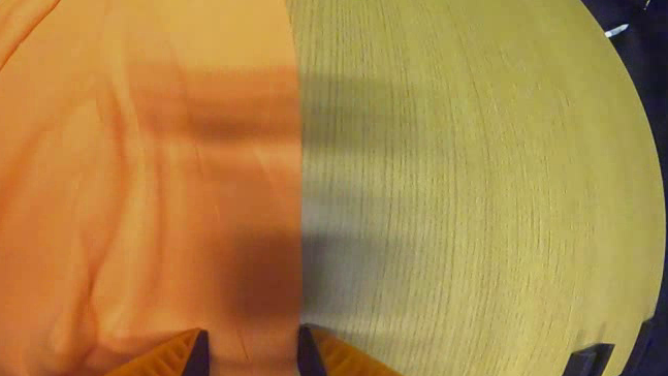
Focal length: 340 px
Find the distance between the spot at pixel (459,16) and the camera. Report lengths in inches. Close to 8.2 in.
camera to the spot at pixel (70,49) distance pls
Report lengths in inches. Roughly 5.2 in from the viewpoint.
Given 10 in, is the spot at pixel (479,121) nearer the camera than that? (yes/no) Yes
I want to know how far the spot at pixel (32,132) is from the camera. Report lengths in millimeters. Roughly 113 mm from the viewpoint.
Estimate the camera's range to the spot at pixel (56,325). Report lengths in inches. Roughly 3.8 in from the viewpoint.
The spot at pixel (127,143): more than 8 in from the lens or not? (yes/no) No
